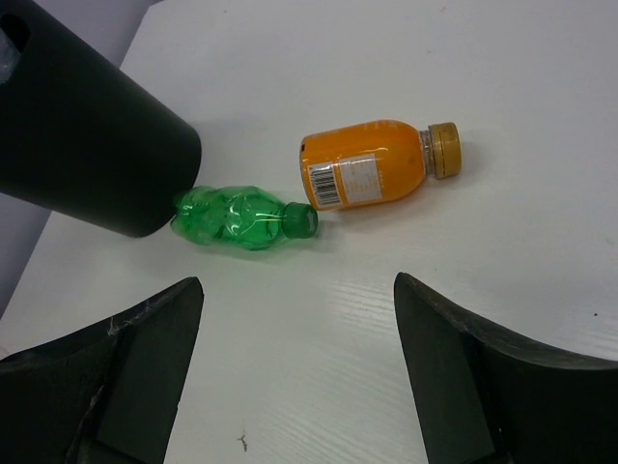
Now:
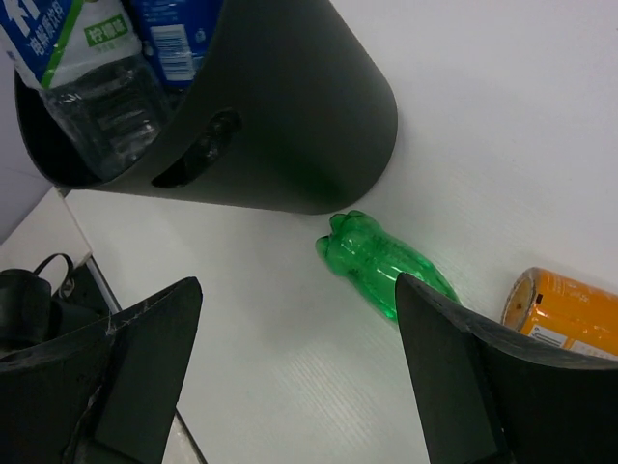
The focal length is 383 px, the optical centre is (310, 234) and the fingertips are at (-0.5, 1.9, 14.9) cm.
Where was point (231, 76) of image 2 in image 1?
out of view
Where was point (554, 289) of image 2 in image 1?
[313, 137]
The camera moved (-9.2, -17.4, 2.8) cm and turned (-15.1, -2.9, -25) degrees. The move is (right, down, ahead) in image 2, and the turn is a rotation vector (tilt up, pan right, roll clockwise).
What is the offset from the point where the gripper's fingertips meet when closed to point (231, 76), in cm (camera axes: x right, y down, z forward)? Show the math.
In image 1: out of view, so can't triangulate
Depth by eye ≈ 17.7 cm
Right of the camera = (x - centre x) × depth / focal length = (231 - 310) × 17.7 / 383 = -3.7 cm
Down from the camera = (y - centre y) × depth / focal length = (76 - 234) × 17.7 / 383 = -7.3 cm
From the fingertips = (right, down, depth) - fingertips = (-3.7, -7.3, 17.7) - (-0.5, 1.9, 14.9) = (-3.2, -9.2, 2.8) cm
Between the fingers? no
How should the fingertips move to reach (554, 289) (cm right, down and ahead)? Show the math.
In image 1: (313, 137)
Lens distortion: small
Corrected for the turn = (313, 137) rotated by (15.1, 2.9, 25) degrees = (402, 38)
Disparity in y = 38 - 289 = -251 px
Pixels from centre = 38 - 234 = -196 px
Depth = (focal length × move down - pixels from centre × move ahead) / disparity = (383 × (-17.4) - (-196) × 2.8) / (-251) = (-6664.2 - (-548.8)) / (-251) = -6115.4 / (-251) = 24.4 cm
Right of the camera ≈ 15.8 cm
Down from the camera ≈ 3.5 cm
From the fingertips = (right, down, depth) - fingertips = (15.8, 3.5, 24.4) - (-0.5, 1.9, 14.9) = (16.3, 1.6, 9.5) cm
Between the fingers? no
